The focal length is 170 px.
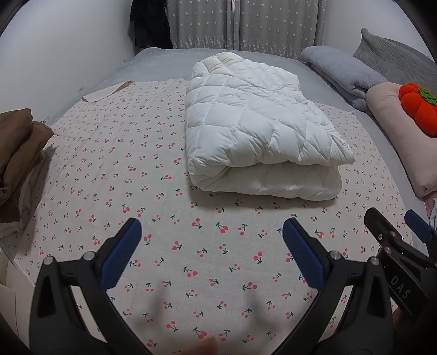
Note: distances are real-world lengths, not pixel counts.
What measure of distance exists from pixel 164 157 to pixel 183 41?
2.304 metres

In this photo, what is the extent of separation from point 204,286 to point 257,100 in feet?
0.893

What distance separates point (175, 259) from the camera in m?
0.197

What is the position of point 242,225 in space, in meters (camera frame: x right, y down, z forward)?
(0.043, 0.074, 0.228)

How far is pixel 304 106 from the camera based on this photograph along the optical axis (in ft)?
0.804

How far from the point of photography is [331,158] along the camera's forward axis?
0.197 m

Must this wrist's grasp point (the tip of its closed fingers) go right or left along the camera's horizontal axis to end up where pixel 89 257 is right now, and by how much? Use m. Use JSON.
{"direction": "left", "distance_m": 0.063}

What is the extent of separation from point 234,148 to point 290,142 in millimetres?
75

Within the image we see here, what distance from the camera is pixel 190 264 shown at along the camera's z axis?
19.4 centimetres

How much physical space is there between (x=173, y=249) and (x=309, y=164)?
22.1cm

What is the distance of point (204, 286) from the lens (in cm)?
17.5

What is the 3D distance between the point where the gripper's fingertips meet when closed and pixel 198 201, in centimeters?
12.5

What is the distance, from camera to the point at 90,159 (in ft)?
1.024

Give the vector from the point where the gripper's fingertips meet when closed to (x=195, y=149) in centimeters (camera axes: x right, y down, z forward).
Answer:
(-2.0, -6.5, 8.1)

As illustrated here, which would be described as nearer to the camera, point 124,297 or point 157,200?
point 124,297

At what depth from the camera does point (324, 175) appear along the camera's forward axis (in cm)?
22.6

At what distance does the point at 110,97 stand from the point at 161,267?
619mm

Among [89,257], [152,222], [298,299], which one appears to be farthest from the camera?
[152,222]

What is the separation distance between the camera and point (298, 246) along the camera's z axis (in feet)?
0.279

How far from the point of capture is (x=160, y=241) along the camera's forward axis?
213 mm

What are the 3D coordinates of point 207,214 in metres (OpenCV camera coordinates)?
(-0.006, 0.060, 0.240)

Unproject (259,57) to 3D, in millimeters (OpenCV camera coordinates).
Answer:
(346, -855, 976)

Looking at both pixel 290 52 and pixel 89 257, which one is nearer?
pixel 89 257

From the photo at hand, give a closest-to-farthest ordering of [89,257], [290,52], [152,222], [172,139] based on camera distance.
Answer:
[89,257], [152,222], [172,139], [290,52]

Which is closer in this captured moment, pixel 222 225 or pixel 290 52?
pixel 222 225

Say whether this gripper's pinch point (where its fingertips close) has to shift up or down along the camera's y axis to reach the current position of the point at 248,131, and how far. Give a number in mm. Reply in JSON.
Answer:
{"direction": "up", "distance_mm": 86}

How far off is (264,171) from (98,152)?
0.360 meters
